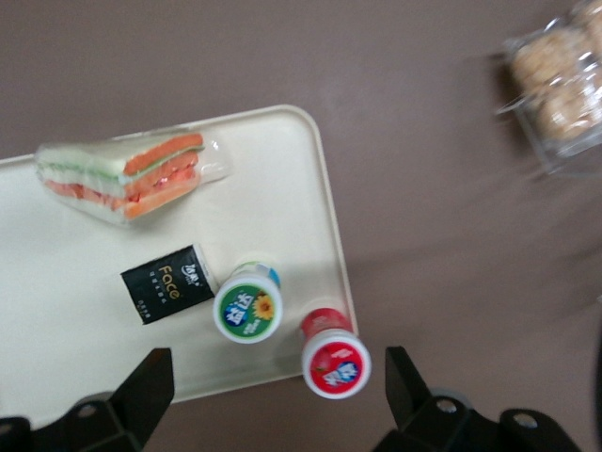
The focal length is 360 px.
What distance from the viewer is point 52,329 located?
0.357m

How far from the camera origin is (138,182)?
0.263 meters

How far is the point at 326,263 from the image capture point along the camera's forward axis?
368 mm

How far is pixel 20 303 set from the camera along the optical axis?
1.156 ft

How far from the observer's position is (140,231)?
1.160 feet

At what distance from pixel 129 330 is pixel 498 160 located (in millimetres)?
413

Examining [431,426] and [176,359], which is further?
[176,359]

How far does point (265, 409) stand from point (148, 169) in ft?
0.885

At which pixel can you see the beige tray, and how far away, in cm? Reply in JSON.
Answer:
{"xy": [56, 311], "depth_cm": 35.5}

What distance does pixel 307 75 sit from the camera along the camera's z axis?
352mm

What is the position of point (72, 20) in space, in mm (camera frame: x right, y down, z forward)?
(-216, -192, 334)

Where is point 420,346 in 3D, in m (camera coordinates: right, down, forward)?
(0.123, 0.127, 0.385)

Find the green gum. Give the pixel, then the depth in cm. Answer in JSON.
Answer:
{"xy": [248, 312], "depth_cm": 28.4}

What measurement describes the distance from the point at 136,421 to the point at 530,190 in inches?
15.84

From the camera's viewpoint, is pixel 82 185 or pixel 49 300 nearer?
pixel 82 185

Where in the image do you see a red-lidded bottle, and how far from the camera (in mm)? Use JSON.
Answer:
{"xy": [335, 363], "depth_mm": 293}

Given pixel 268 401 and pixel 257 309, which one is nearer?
pixel 257 309

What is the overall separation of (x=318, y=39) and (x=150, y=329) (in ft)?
1.086

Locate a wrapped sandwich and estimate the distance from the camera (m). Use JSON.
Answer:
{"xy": [128, 173], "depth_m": 0.254}

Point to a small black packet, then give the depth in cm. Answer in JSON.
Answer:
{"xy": [166, 282], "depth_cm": 33.2}

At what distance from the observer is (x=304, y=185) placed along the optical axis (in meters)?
0.360

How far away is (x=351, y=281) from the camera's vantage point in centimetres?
37.4
